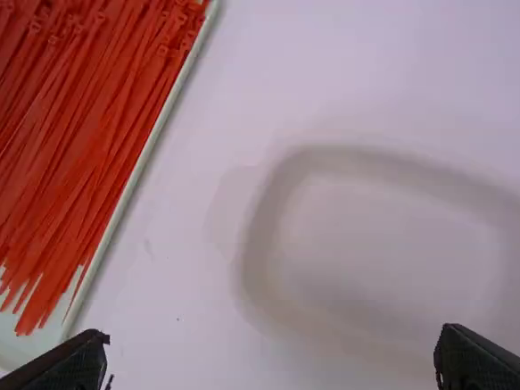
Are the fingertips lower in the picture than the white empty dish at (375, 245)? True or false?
true
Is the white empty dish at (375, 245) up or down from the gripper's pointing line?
down
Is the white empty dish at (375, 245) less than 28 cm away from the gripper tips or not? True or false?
true
